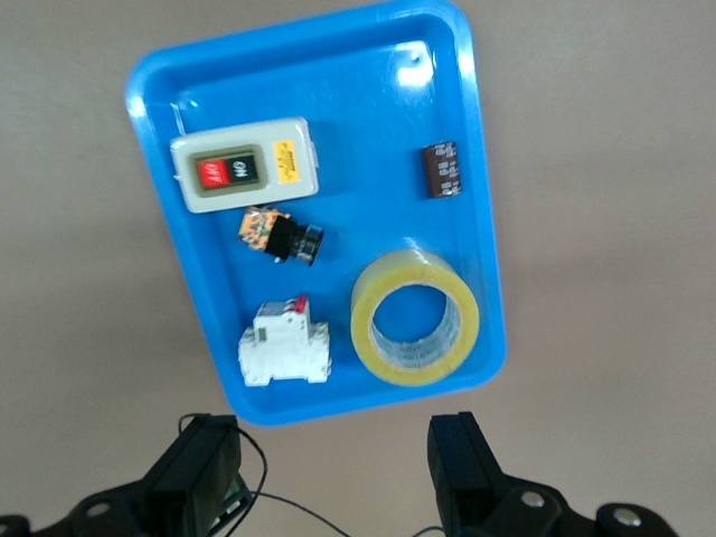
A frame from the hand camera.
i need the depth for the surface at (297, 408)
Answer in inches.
approx. 16.2 inches
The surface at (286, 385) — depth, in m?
approx. 0.424 metres
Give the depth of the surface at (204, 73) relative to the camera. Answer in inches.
approx. 13.1 inches
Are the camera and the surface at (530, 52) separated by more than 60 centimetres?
no
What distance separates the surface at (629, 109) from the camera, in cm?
approx. 36.4 centimetres
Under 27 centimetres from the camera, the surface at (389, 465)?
no
